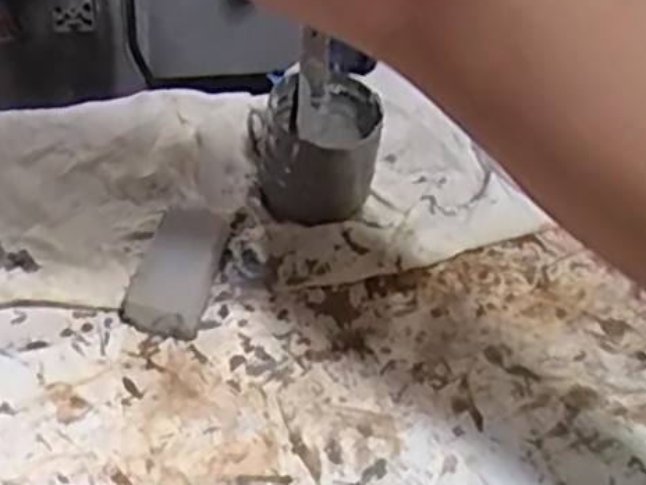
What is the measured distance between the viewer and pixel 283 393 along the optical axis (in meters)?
0.419

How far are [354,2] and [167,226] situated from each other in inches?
8.94

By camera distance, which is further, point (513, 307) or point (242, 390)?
point (513, 307)

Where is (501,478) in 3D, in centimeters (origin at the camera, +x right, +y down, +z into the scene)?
(8.0, 10.6, 40.1)

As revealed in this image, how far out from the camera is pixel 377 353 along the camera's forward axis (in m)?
0.443

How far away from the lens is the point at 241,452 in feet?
1.292

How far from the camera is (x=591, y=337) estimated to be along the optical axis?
0.471 metres

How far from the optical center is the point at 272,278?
46.3 centimetres

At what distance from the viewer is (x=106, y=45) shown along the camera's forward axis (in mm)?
1589

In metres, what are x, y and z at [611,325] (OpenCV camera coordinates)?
(0.154, 0.044, 0.479)

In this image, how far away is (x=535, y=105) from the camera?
0.237m

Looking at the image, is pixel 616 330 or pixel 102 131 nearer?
pixel 616 330

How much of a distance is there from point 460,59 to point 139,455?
0.236 meters

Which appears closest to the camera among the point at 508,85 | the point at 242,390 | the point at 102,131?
the point at 508,85

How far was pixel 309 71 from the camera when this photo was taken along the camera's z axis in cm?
51.0

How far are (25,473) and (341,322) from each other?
0.173 metres

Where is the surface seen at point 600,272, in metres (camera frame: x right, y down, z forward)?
(0.156, 0.017, 0.507)

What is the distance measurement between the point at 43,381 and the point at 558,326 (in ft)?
0.871

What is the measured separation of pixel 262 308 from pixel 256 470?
0.306ft

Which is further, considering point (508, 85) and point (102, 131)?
point (102, 131)

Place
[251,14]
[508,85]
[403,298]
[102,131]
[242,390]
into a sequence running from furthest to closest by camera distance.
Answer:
1. [251,14]
2. [102,131]
3. [403,298]
4. [242,390]
5. [508,85]

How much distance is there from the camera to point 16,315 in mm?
428

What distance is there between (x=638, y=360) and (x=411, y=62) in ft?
0.910
